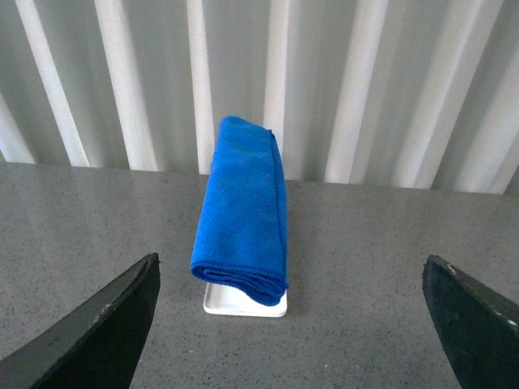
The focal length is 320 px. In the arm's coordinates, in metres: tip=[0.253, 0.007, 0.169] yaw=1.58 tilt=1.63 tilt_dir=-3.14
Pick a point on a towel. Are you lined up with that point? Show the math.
Towel: pixel (242, 211)
Spot straight below the gripper: below the image
Gap right in the image ≈ -0.023 m
Gap up in the image ≈ 0.227 m
Image right, in the arm's axes = (cos(yaw), sin(yaw)) = (cos(1.58), sin(1.58)) = (-0.009, 1.000)
Image up, in the arm's axes = (-sin(yaw), cos(yaw)) = (-1.000, -0.009)
Move = gap right * image right + gap up * image up = -0.023 * (-0.009, 1.000) + 0.227 * (-1.000, -0.009) = (-0.227, -0.025) m
New position = tip + move = (0.253, 0.007) + (-0.227, -0.025) = (0.026, -0.018) m
Length of the move = sqrt((-0.227)^2 + (-0.025)^2) = 0.228 m
Lined up (within 0.02 m)? 0.228 >= 0.02, so no
